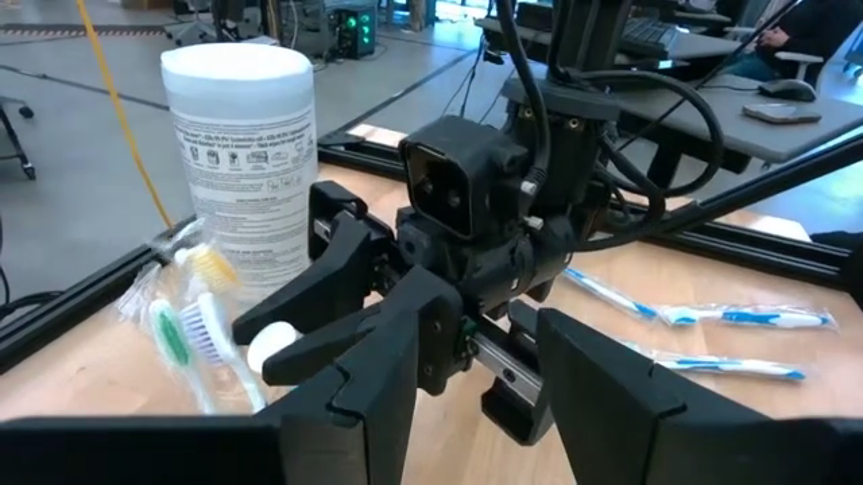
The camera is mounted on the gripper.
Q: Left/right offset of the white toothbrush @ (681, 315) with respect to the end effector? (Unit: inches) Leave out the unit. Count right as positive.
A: 9.4
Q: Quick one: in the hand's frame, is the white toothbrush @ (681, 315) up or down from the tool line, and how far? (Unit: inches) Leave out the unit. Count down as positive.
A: 6.4
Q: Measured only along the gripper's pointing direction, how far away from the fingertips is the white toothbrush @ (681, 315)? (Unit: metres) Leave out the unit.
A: 0.295
